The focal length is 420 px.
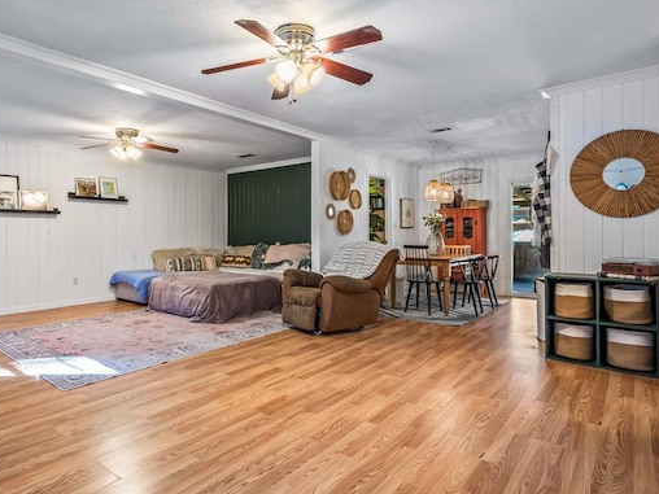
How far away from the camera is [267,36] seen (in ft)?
7.69

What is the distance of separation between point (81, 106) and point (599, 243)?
206 inches

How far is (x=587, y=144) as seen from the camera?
3852 mm

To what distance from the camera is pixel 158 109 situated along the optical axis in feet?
14.5

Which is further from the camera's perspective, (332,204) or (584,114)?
(332,204)

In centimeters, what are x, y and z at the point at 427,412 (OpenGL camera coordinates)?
(59, -101, -268)

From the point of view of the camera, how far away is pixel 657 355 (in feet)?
10.9

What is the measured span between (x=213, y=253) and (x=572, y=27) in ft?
22.3

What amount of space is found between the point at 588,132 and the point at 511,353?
6.91ft

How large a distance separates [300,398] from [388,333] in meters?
1.98

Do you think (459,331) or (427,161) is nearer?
(459,331)

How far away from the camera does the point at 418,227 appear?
856 centimetres

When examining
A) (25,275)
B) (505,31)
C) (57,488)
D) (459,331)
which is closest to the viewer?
(57,488)

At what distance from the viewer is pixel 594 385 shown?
3176 mm

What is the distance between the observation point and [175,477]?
1.95 m

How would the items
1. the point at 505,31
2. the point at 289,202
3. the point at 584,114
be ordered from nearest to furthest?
the point at 505,31 → the point at 584,114 → the point at 289,202

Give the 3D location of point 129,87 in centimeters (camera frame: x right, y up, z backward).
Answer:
(-170, 135, -345)

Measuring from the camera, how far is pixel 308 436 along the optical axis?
237 centimetres

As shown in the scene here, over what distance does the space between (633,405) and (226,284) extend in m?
4.19

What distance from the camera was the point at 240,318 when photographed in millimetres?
5519

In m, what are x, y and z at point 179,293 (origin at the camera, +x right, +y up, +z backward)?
(-1.99, -0.61, -5.58)

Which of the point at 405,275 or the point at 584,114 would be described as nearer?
the point at 584,114

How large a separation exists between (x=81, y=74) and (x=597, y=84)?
14.4 feet
